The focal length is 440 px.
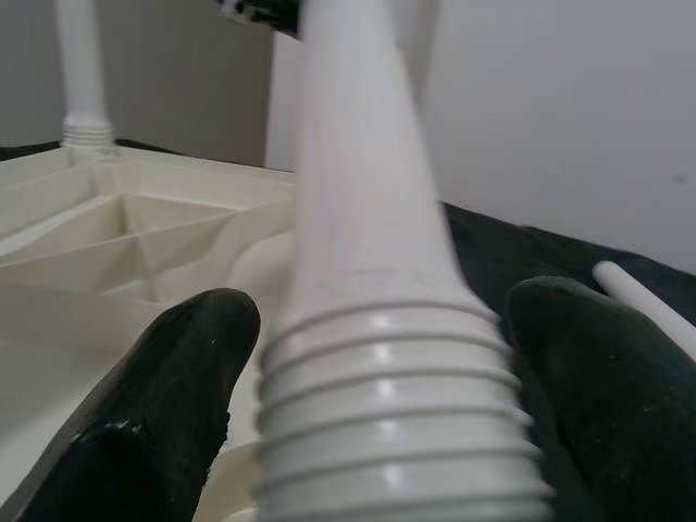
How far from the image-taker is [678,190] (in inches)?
17.93

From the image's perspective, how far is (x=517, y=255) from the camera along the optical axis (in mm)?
451

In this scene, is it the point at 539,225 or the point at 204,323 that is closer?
the point at 204,323

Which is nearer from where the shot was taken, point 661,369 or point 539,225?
point 661,369

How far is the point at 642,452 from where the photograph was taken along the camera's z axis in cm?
6.0

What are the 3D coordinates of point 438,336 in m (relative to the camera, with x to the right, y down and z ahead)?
(0.014, 0.013, 0.068)

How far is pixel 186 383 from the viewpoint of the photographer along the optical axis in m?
0.07

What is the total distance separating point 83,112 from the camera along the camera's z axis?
45.1cm

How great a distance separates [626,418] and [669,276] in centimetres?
47.7

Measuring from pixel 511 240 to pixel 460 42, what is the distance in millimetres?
234

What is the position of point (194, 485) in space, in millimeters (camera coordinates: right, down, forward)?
(-24, 36, 68)

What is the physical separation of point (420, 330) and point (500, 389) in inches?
0.66

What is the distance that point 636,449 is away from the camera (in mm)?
61

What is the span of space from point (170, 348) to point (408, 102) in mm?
112

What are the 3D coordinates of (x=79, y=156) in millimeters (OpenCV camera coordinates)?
(-273, -100, 441)

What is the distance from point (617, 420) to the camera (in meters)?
0.06

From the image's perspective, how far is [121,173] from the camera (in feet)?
1.40

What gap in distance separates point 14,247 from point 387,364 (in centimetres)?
28.8

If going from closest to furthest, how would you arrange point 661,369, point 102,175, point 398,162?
point 661,369 → point 398,162 → point 102,175

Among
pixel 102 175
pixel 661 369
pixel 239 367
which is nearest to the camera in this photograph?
pixel 661 369

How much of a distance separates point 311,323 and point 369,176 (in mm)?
44

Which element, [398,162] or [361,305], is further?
[398,162]

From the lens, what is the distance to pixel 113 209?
363 mm
